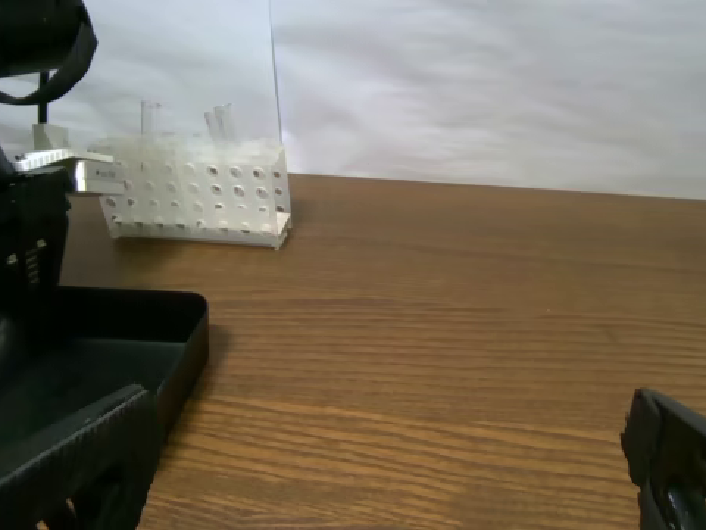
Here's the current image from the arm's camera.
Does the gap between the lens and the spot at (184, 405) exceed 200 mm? Yes
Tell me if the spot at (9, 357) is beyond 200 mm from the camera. Yes
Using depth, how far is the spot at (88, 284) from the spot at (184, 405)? 191 mm
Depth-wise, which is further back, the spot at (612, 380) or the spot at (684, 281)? The spot at (684, 281)
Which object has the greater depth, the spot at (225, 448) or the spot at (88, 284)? The spot at (88, 284)
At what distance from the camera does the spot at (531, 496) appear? 257 mm
